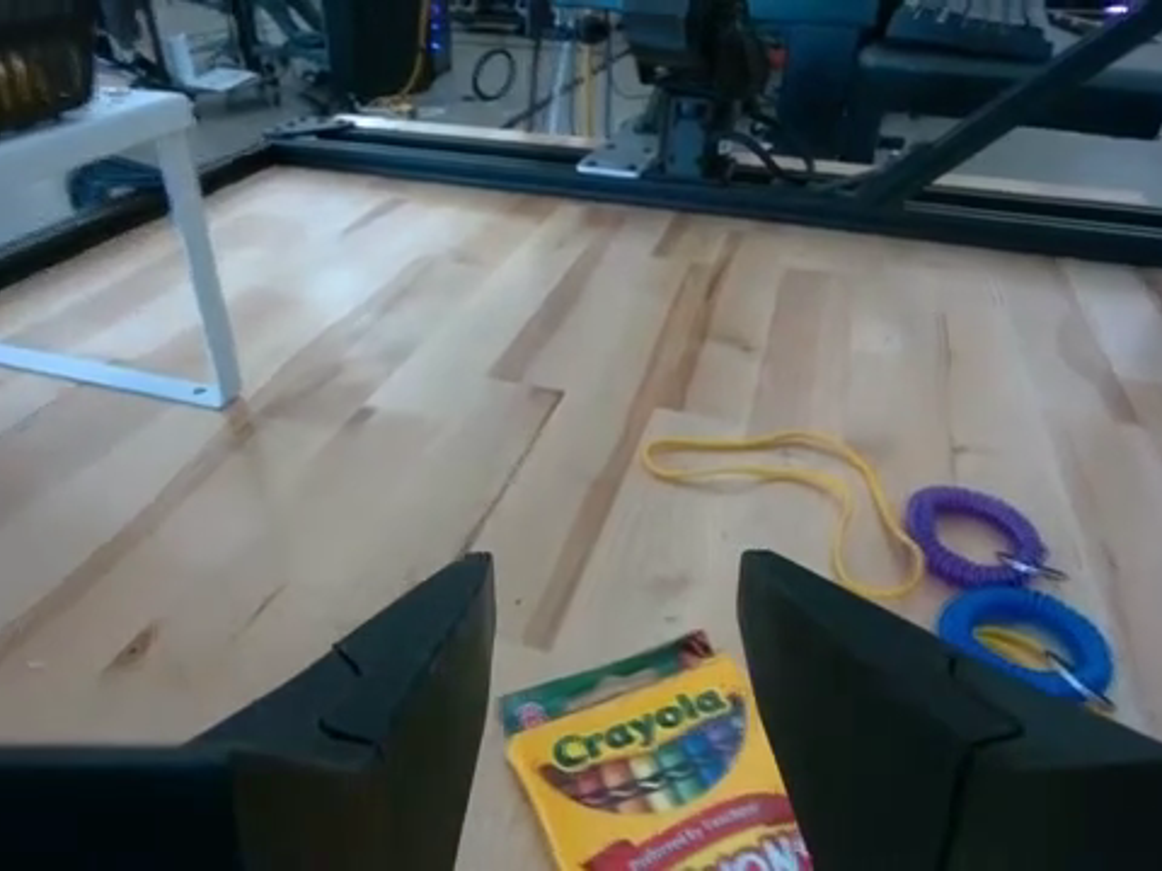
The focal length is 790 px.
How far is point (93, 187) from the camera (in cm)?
58.2
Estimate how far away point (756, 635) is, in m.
0.099
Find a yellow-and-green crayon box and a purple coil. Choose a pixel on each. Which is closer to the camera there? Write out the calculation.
Yellow-and-green crayon box: pixel (652, 785), depth: about 20.4 cm
Purple coil: pixel (938, 499), depth: about 30.3 cm
Comparison: 20.4 < 30.3
Answer: yellow-and-green crayon box
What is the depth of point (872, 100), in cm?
83.6
